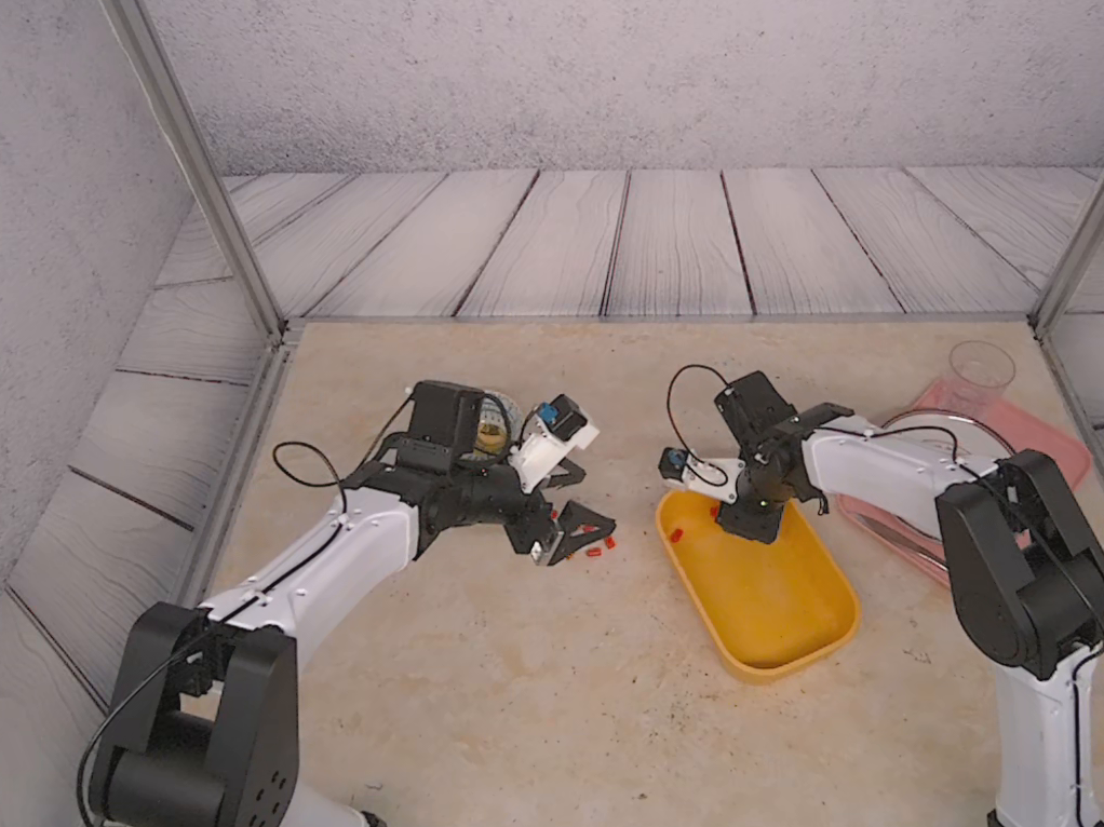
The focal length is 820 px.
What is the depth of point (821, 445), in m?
0.72
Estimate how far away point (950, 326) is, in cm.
123.7
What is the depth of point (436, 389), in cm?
71.0
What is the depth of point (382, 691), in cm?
88.1
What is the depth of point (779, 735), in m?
0.85
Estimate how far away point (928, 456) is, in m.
0.64
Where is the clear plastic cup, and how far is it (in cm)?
(981, 377), 110.4 cm
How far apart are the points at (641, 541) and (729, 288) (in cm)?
43.5
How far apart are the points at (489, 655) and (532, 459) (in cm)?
27.5
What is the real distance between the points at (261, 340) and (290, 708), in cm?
91.7
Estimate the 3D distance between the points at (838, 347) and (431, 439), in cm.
71.2
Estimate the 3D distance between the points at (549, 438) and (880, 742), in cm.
47.4
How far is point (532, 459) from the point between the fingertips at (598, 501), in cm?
11.1
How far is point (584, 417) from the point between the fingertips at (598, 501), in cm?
12.1
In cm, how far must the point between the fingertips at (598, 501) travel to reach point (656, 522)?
12.4
